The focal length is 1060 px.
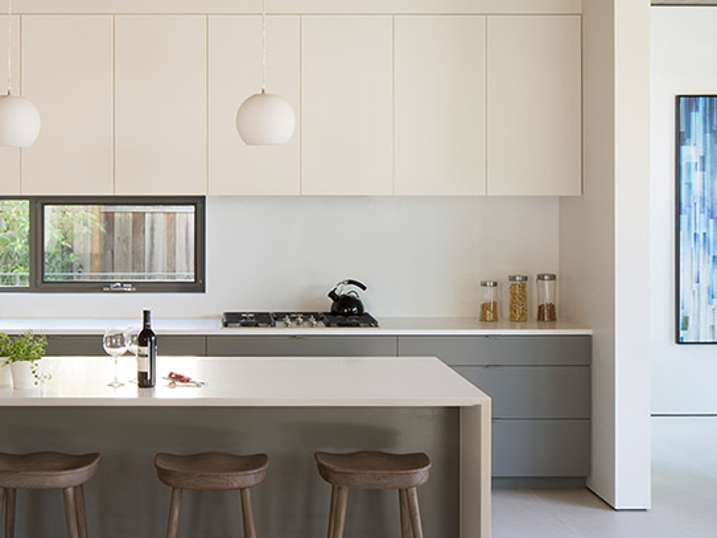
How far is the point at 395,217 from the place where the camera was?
6.21 metres

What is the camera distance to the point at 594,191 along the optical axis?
18.7 feet

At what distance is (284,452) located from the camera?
386cm

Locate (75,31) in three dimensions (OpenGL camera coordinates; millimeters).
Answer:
(-1499, 1265, -5491)

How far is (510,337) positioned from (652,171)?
2.38 meters

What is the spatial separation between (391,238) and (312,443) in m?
2.50

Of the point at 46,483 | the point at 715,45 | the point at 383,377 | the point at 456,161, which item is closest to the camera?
the point at 46,483

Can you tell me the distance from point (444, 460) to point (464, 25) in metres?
2.72

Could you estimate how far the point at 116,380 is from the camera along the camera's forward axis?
3.67 meters

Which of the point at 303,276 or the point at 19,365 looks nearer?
the point at 19,365

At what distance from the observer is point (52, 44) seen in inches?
216

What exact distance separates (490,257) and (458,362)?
884mm

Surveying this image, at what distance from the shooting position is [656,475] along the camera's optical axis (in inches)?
241

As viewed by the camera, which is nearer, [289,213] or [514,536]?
[514,536]

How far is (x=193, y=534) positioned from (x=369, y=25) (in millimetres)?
3021

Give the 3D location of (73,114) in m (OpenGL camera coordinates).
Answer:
(-1.52, 0.83, -5.52)

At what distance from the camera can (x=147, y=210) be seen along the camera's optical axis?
6.06 m

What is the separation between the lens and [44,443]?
12.4 ft

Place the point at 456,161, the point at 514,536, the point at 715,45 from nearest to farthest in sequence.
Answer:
the point at 514,536
the point at 456,161
the point at 715,45

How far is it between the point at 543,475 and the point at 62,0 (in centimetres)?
356

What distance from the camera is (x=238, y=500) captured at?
3867mm

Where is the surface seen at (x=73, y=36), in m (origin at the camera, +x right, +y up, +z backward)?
(-1.51, 1.24, -5.49)

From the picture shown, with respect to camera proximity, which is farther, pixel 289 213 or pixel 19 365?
pixel 289 213
